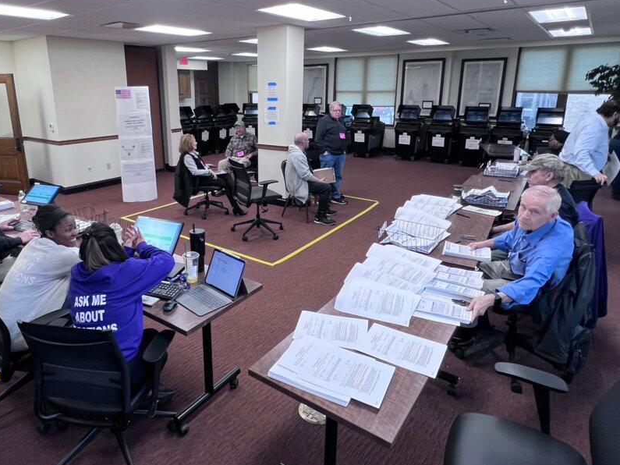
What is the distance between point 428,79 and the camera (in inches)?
437

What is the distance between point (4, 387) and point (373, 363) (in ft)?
8.03

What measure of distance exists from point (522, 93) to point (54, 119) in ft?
32.6

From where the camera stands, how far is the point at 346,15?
17.7 feet

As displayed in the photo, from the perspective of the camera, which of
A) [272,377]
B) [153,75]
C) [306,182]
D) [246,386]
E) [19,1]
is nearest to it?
[272,377]

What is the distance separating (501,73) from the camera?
10301 mm

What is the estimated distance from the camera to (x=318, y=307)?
372 centimetres

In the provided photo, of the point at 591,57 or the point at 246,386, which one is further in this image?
the point at 591,57

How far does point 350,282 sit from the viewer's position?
2.25 meters

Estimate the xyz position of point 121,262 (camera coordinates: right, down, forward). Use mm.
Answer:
(-884, 140, 1885)

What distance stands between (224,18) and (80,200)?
156 inches

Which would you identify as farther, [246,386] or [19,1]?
[19,1]

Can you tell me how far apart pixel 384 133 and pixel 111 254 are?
10.8m

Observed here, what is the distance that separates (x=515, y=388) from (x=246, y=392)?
167cm

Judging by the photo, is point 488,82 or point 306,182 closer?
point 306,182

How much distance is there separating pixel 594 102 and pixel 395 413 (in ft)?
34.3

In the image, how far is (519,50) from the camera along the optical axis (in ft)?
32.9

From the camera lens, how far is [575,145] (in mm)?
4441

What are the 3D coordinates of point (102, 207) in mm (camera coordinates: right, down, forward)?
(-3362, -398, 6479)

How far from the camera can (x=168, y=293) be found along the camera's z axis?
2.29 m

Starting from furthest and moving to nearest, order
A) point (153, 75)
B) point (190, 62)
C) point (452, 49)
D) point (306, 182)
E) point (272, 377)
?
point (190, 62) → point (452, 49) → point (153, 75) → point (306, 182) → point (272, 377)

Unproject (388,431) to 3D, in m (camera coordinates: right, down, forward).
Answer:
(0.24, 0.63, 1.39)

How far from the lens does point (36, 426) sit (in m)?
2.27
